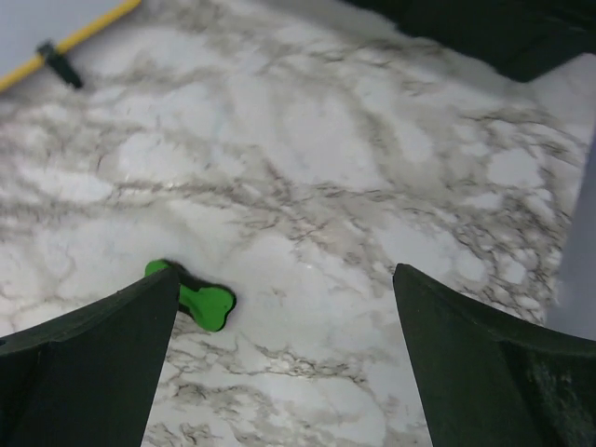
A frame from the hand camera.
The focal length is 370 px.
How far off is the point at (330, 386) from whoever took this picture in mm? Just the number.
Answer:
318
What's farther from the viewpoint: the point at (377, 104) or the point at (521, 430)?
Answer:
point at (377, 104)
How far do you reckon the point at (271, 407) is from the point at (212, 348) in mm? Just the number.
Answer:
72
